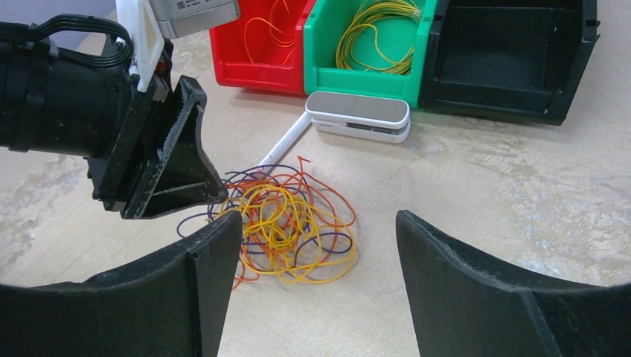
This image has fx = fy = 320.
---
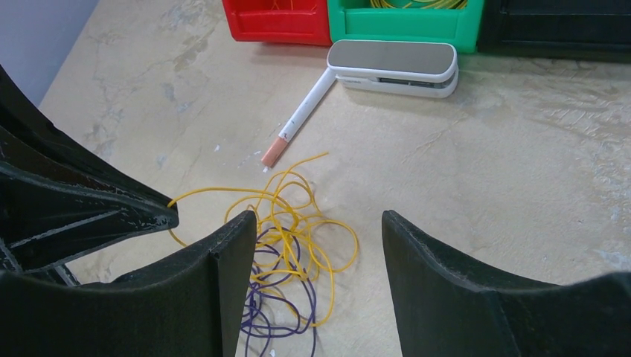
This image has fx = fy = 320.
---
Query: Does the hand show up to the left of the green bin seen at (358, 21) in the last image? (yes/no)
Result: yes
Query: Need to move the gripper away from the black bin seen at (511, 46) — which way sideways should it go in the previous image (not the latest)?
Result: left
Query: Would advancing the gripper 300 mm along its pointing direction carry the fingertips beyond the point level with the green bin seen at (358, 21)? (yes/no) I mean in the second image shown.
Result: yes
